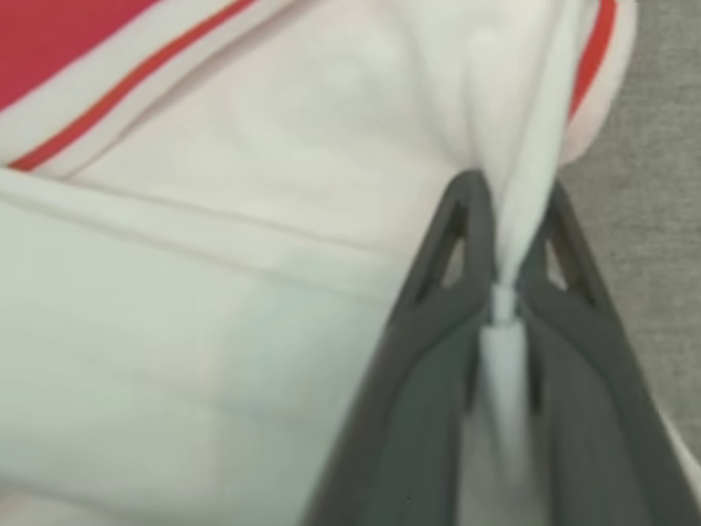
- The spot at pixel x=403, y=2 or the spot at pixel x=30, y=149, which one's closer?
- Looks like the spot at pixel x=403, y=2.
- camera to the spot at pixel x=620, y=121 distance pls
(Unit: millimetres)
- 144 mm.
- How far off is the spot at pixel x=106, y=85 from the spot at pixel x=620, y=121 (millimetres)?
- About 101 mm, straight-line.
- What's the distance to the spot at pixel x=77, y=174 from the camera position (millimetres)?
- Looks like 147 mm.
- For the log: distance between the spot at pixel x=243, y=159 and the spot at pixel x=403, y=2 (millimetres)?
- Somewhere around 40 mm.
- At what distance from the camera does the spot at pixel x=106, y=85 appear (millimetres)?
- About 148 mm from the camera.
